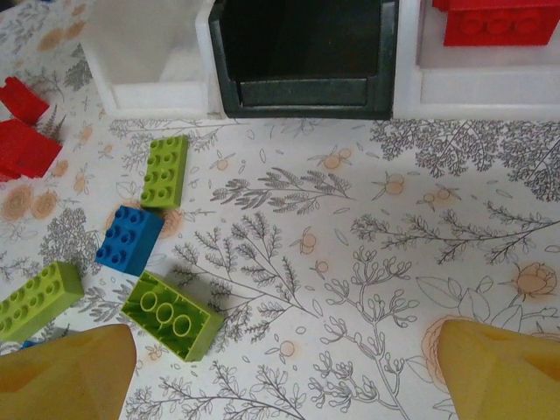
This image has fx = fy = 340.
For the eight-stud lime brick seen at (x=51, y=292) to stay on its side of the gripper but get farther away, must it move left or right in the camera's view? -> left
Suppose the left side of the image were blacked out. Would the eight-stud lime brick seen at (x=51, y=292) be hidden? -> yes
